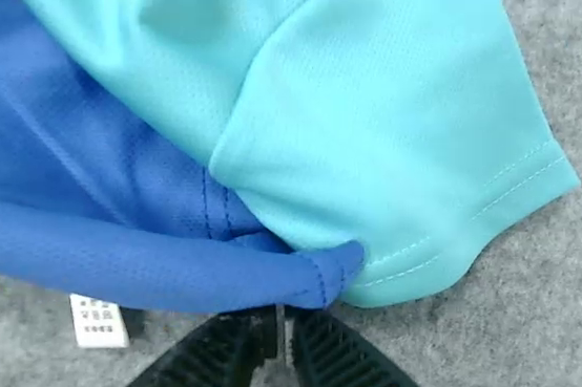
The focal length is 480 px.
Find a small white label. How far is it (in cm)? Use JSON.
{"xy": [98, 318], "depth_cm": 12.7}
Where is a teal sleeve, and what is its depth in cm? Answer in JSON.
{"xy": [398, 163], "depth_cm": 13.0}
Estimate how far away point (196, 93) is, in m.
0.111
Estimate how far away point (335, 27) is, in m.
0.125
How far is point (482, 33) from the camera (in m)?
0.135
